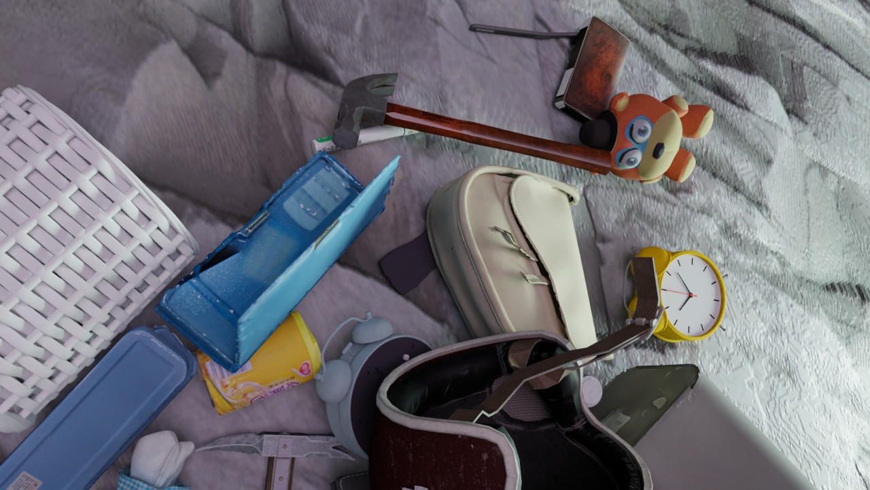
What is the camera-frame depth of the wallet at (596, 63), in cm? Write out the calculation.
Edge pixels: (608, 24), (575, 118)
True span across the view ≈ 12.4 cm
Span in pixels = √((608 - 575)² + (118 - 24)²) = 100 px
Focal length ≈ 620 px
Distance = focal length × true span / span in pixels = 620 × 12.4 / 100 = 76.9 cm
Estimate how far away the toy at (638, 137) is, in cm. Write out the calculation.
Edge pixels: (579, 130), (709, 130)
True span across the view ≈ 15.6 cm
Span in pixels = 709 - 579 = 130 px
Distance = focal length × true span / span in pixels = 620 × 15.6 / 130 = 74.4 cm
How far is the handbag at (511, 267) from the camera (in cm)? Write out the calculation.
Edge pixels: (491, 165), (491, 335)
True span across the view ≈ 17.9 cm
Span in pixels = 335 - 165 = 170 px
Distance = focal length × true span / span in pixels = 620 × 17.9 / 170 = 65.3 cm
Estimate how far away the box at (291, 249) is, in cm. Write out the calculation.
Edge pixels: (397, 157), (214, 360)
True span across the view ≈ 24.4 cm
Span in pixels = √((397 - 214)² + (360 - 157)²) = 273 px
Distance = focal length × true span / span in pixels = 620 × 24.4 / 273 = 55.4 cm
